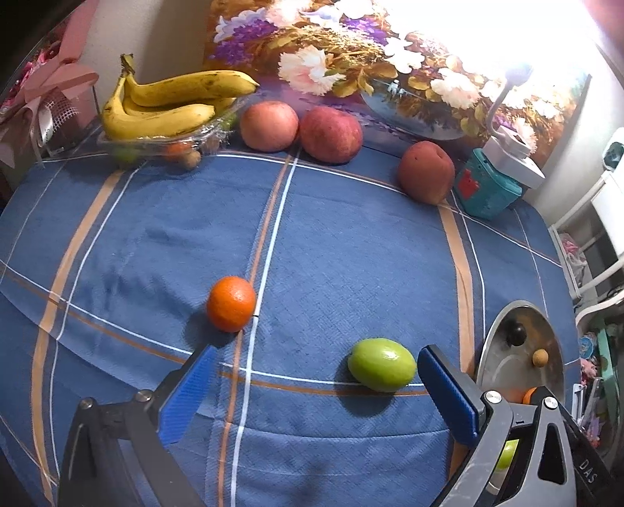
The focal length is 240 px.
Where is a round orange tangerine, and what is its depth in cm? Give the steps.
Pixel: (230, 303)
Edge pixels: (208, 296), (254, 312)
Size in pixels = √((254 − 208)² + (312 − 296)²) = 49 px
True size ≈ 3.2 cm
Distance from the camera = focal length × true size ÷ size in pixels = 240 × 3.2 ÷ 49 = 15.7 cm
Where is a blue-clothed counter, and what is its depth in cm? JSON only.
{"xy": [351, 254], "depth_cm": 21.8}
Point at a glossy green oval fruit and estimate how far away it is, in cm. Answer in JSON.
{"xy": [381, 364], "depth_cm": 14.9}
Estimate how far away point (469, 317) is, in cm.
21.1
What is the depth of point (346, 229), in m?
0.229
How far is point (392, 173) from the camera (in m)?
0.292
